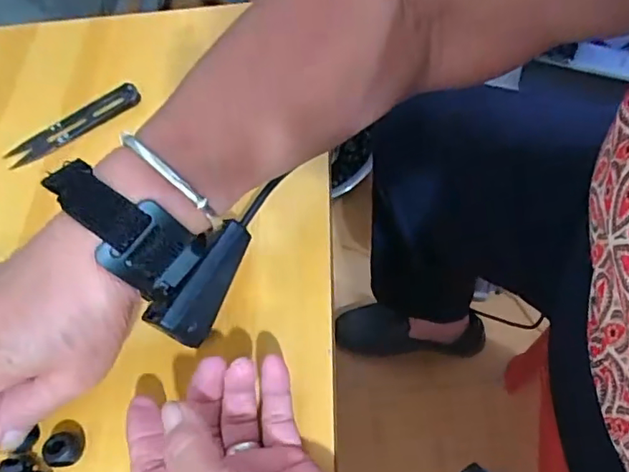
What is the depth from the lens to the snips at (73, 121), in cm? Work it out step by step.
Opposite edges: (12, 164), (139, 91)
Physical span parallel to the image plane ≈ 10.6 cm
Apparent span = √((139 - 12)² + (164 - 91)²) = 146 px
Focal length ≈ 530 px
Distance from the camera = focal length · physical span / apparent span = 530 · 10.6 / 146 = 38.5 cm
